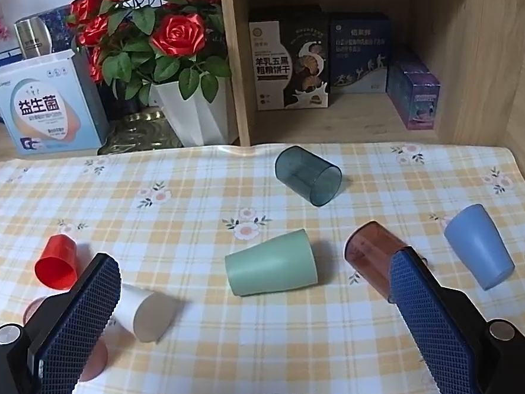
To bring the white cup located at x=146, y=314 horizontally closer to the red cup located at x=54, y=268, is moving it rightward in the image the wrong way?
Yes.
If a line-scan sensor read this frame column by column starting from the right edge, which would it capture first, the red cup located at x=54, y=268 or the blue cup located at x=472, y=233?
The blue cup.
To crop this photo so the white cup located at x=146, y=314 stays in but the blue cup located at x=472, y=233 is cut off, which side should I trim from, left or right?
Right.
